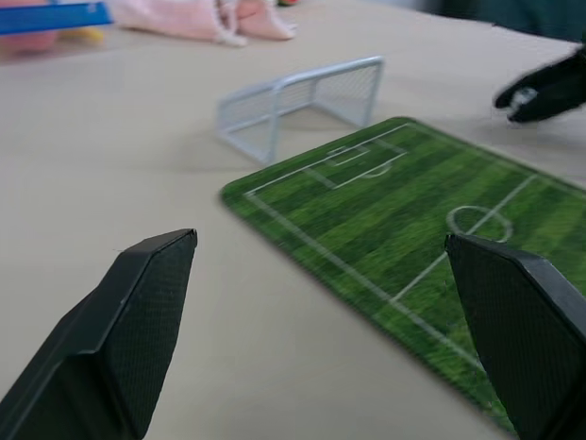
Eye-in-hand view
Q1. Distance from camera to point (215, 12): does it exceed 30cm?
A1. Yes

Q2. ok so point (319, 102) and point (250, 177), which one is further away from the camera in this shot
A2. Point (319, 102)

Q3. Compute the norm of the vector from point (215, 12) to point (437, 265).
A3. About 49.0cm

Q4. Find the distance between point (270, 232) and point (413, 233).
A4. About 7.7cm

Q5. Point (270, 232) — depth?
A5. About 19.6cm

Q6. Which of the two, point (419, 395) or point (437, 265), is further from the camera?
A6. Point (437, 265)

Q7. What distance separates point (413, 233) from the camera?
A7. About 20.1cm

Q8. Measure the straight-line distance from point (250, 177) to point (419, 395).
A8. About 16.0cm

